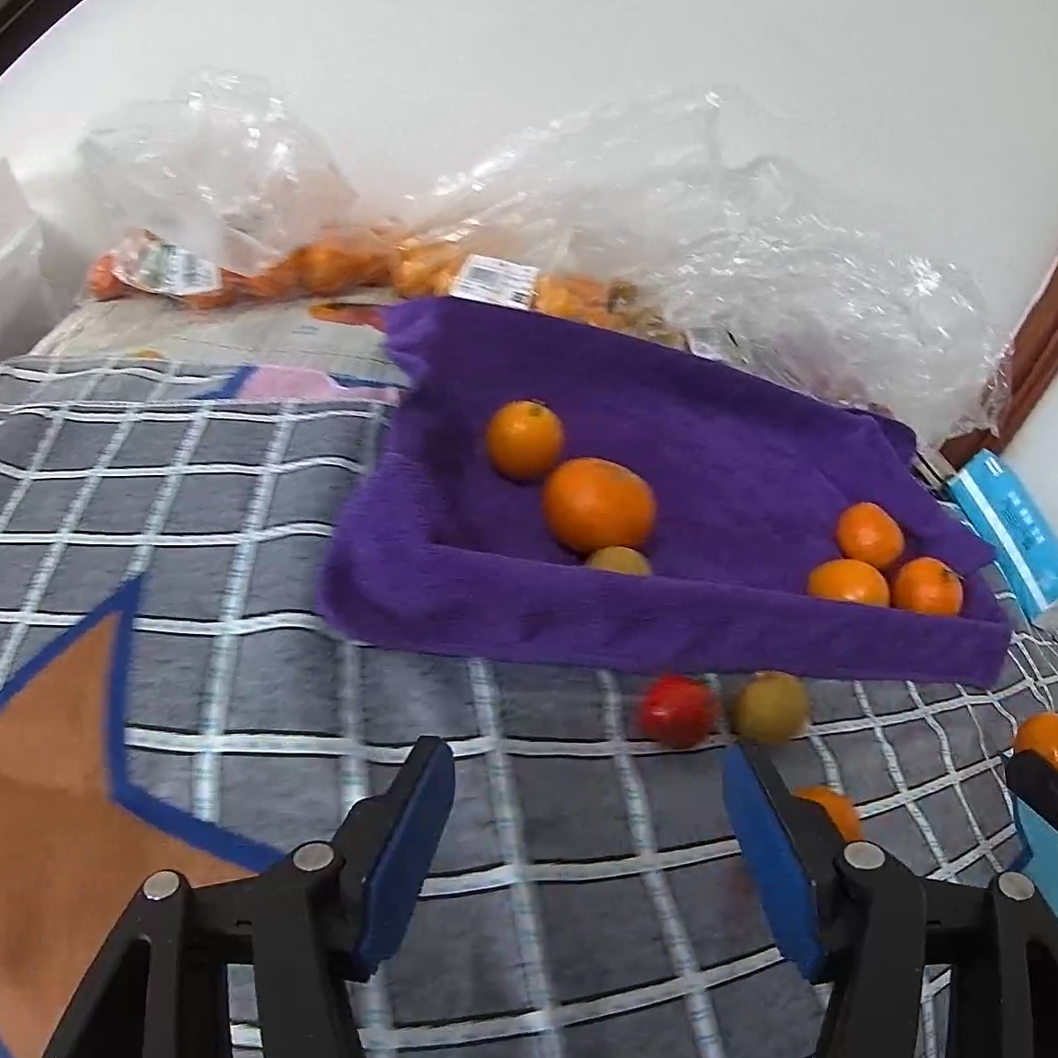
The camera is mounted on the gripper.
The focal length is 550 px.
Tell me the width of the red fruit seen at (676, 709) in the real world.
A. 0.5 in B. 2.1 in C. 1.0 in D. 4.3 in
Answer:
C
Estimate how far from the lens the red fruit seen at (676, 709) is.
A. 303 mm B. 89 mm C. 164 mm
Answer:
C
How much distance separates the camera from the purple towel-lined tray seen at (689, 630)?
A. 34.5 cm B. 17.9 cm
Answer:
B
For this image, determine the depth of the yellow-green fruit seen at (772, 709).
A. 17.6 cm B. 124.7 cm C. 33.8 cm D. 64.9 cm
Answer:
A
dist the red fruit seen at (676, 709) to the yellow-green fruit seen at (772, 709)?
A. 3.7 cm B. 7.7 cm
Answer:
A
